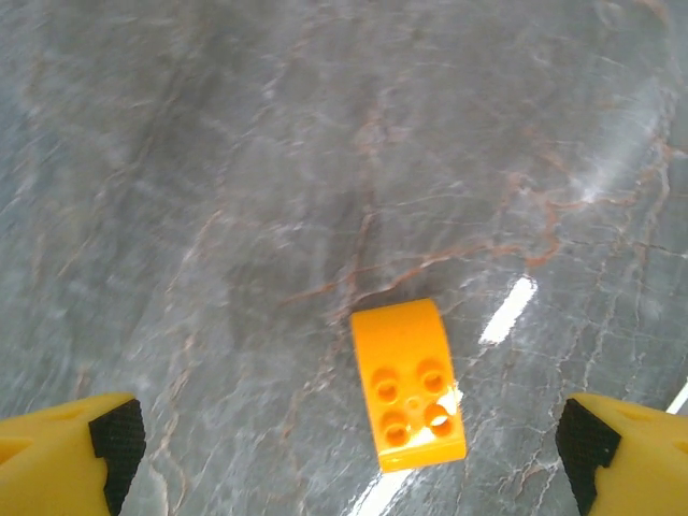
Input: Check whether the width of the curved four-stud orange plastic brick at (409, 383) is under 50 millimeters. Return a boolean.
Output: True
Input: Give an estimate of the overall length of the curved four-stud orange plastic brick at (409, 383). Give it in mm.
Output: Approximately 58 millimeters.
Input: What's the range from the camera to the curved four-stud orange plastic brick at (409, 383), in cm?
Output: Approximately 14.5 centimeters.
